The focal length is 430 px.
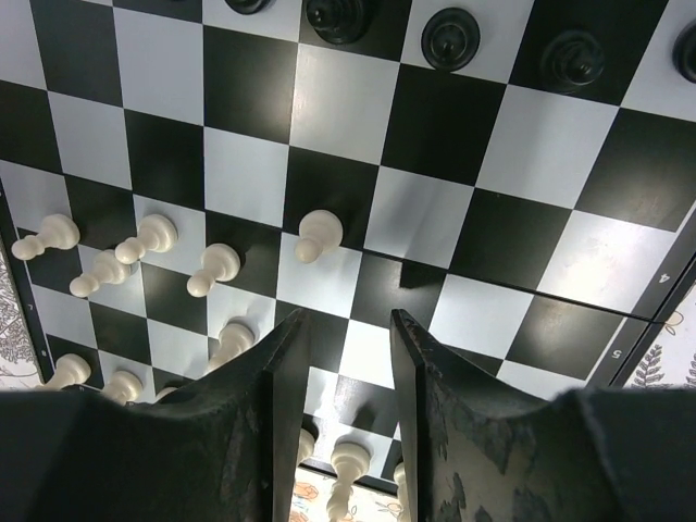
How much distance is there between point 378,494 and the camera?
233mm

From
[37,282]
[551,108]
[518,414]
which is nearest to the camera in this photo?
[518,414]

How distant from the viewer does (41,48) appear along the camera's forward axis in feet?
0.485

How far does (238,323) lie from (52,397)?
15.8 cm

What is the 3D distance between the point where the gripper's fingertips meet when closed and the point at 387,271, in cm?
2.5

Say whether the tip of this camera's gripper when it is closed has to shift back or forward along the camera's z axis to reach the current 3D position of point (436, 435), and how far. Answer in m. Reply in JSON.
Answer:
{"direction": "back", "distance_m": 0.076}

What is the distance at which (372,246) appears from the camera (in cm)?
15.6

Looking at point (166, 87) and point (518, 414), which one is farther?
point (166, 87)

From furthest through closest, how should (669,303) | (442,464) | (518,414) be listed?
1. (669,303)
2. (442,464)
3. (518,414)

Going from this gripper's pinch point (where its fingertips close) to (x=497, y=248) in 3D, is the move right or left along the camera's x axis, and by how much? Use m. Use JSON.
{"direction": "right", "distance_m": 0.052}

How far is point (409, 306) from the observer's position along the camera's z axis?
0.541ft

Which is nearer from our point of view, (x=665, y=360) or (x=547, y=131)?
(x=547, y=131)

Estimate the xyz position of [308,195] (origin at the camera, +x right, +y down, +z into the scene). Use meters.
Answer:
(-0.016, -0.025, 0.152)

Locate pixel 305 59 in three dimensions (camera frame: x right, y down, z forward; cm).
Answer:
(-1.5, -6.3, 13.0)

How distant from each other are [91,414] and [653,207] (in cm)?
15.1

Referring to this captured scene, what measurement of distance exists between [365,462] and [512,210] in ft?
0.466

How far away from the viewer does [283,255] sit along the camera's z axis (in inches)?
6.54

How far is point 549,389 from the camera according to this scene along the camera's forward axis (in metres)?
0.170

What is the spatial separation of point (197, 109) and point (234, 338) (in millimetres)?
94

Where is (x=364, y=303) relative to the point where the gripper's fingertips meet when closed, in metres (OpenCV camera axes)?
(0.007, -0.004, 0.020)

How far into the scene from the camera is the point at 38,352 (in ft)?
0.771

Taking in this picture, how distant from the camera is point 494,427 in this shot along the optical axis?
0.042 metres

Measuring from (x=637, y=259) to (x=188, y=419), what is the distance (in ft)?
0.476

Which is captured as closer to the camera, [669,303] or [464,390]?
[464,390]

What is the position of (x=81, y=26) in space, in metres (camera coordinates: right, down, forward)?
(-0.091, -0.080, 0.141)

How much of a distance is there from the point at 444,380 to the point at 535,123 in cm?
8.5

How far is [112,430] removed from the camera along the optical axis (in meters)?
0.037
